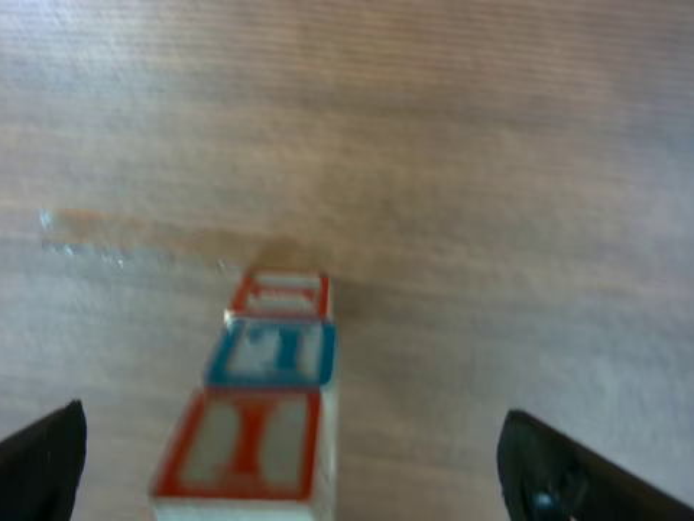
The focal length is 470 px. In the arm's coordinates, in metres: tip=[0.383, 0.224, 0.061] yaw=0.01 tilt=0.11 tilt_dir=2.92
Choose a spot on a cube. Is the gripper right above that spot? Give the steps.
Cube: pixel (275, 294)
Spot straight below the gripper: (290, 431)
Offset right in the image ≈ -0.011 m
Offset up in the image ≈ 0.002 m
Image right, in the arm's axes = (cos(yaw), sin(yaw)) = (cos(0.01), sin(0.01)) = (1.000, 0.010)
Image up, in the arm's axes = (-sin(yaw), cos(yaw)) = (-0.010, 1.000)
Move = offset right * image right + offset up * image up = -0.011 * (1.000, 0.010) + 0.002 * (-0.010, 1.000) = (-0.011, 0.002) m
Goal = tip + move = (0.383, 0.224) + (-0.011, 0.002) = (0.372, 0.226) m
Length of the move = sqrt((-0.011)^2 + 0.002^2) = 0.011 m
Lined up (within 0.02 m)? 0.011 < 0.02, so yes
